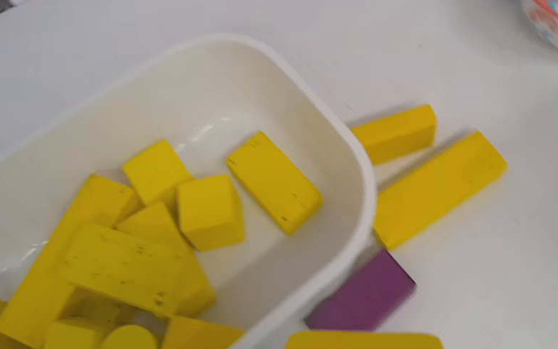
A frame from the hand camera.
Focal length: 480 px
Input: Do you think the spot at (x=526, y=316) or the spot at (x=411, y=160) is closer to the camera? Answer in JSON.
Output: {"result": "spot at (x=526, y=316)"}
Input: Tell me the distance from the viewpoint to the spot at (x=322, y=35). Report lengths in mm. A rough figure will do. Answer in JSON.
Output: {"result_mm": 370}
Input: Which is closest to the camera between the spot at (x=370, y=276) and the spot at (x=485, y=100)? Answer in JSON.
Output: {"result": "spot at (x=370, y=276)"}
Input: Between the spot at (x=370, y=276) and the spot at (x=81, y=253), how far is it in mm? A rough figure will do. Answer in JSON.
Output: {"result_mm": 154}
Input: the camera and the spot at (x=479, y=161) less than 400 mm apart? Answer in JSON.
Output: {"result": true}
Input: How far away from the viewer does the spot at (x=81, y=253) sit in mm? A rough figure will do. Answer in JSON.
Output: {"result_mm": 264}
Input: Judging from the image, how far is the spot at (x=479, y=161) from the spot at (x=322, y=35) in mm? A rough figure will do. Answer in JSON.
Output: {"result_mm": 152}
